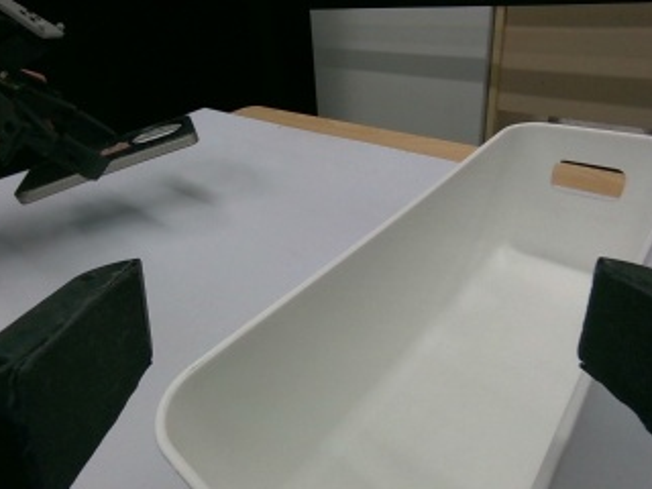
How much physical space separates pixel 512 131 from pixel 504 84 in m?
1.320

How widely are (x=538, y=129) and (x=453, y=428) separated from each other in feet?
0.610

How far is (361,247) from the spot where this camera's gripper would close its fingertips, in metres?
0.075

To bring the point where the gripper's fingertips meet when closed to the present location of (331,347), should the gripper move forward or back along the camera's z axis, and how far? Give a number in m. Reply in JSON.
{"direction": "forward", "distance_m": 0.078}

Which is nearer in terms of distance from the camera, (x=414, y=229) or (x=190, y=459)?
(x=190, y=459)

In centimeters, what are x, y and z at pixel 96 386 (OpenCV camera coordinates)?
(-3.7, 2.3, 7.1)

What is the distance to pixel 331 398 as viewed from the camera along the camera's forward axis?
202 millimetres

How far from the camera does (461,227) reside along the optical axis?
26.1cm

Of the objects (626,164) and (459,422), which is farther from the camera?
(626,164)

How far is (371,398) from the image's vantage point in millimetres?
227

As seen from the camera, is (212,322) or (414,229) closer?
(414,229)

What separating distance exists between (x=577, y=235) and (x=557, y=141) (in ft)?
0.212

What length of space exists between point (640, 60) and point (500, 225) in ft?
3.975

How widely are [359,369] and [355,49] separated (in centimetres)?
169.3

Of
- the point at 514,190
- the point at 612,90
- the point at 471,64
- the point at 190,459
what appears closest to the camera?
the point at 190,459

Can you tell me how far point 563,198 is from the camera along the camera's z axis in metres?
0.286

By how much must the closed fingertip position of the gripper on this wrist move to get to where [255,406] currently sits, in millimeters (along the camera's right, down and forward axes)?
(-34, 52, 52)

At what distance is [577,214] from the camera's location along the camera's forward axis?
286 mm

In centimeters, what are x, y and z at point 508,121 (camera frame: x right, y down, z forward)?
(61.6, -41.7, 149.6)

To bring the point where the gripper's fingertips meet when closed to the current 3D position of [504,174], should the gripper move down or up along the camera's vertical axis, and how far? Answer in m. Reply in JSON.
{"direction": "up", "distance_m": 0.054}

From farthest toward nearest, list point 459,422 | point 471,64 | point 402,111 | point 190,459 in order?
point 402,111 → point 471,64 → point 459,422 → point 190,459

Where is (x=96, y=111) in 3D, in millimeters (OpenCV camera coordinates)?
(-601, -350, 1147)

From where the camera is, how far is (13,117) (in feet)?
1.081

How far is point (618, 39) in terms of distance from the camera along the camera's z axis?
118.0cm

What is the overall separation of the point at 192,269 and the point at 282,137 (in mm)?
293

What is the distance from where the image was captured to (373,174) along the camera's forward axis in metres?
0.463

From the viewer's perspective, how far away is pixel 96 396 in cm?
7.1
